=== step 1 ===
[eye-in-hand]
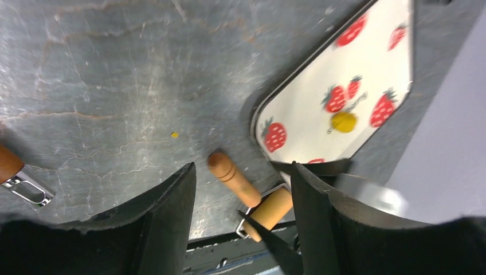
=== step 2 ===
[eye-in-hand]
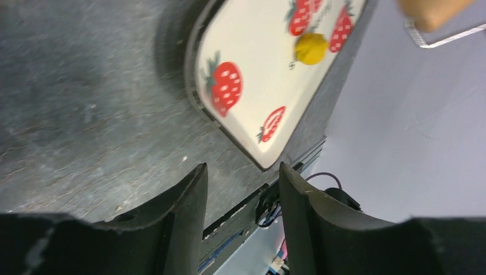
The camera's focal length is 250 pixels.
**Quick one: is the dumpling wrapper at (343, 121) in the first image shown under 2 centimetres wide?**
no

